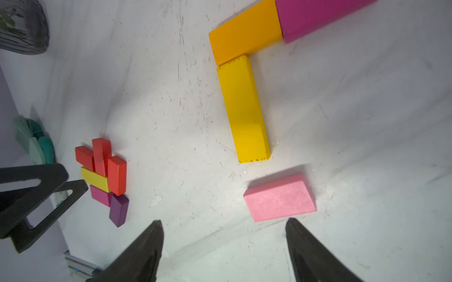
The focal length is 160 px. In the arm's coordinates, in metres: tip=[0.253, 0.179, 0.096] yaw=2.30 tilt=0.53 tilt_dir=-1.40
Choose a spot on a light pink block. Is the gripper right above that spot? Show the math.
Light pink block: at (283, 198)
Spot straight below the gripper: (259, 175)
Error right in the image ≈ 0.026 m
Error up in the image ≈ -0.011 m
Image right, in the arm's axes = (cos(yaw), sin(yaw)) = (cos(2.30), sin(2.30)) = (-0.666, 0.746)
Image up, in the arm's axes = (-sin(yaw), cos(yaw)) = (-0.746, -0.666)
Move = error right × image right + error up × image up = 0.026 × (-0.666, 0.746) + (-0.011) × (-0.746, -0.666) = (-0.009, 0.027) m
New position = tip + move = (0.253, 0.179) + (-0.009, 0.027) = (0.244, 0.206) m
Distance to move = √((-0.009)² + 0.027²) = 0.028 m
Lined up (within 0.02 m)? 0.028 ≥ 0.02, so no
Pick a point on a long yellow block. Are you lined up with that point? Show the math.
Long yellow block: at (236, 76)
Spot straight below the gripper: (259, 175)
Error right in the image ≈ -0.021 m
Error up in the image ≈ 0.092 m
Image right, in the arm's axes = (cos(yaw), sin(yaw)) = (cos(2.30), sin(2.30)) = (-0.666, 0.746)
Image up, in the arm's axes = (-sin(yaw), cos(yaw)) = (-0.746, -0.666)
Move = error right × image right + error up × image up = -0.021 × (-0.666, 0.746) + 0.092 × (-0.746, -0.666) = (-0.055, -0.077) m
New position = tip + move = (0.253, 0.179) + (-0.055, -0.077) = (0.198, 0.102) m
Distance to move = √((-0.055)² + (-0.077)²) = 0.095 m
Lined up (within 0.02 m)? 0.095 ≥ 0.02, so no
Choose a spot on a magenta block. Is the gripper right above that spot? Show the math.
Magenta block: at (303, 15)
Spot straight below the gripper: (259, 175)
Error right in the image ≈ 0.031 m
Error up in the image ≈ 0.128 m
Image right, in the arm's axes = (cos(yaw), sin(yaw)) = (cos(2.30), sin(2.30)) = (-0.666, 0.746)
Image up, in the arm's axes = (-sin(yaw), cos(yaw)) = (-0.746, -0.666)
Move = error right × image right + error up × image up = 0.031 × (-0.666, 0.746) + 0.128 × (-0.746, -0.666) = (-0.116, -0.062) m
New position = tip + move = (0.253, 0.179) + (-0.116, -0.062) = (0.137, 0.117) m
Distance to move = √((-0.116)² + (-0.062)²) = 0.132 m
Lined up (within 0.02 m)? 0.132 ≥ 0.02, so no
